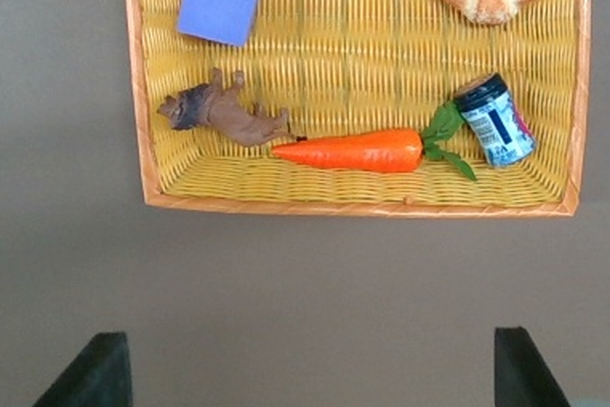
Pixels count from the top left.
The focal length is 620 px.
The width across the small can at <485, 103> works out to 42 mm.
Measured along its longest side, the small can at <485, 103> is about 83 mm.
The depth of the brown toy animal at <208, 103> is 553 mm.
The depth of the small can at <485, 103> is 559 mm.
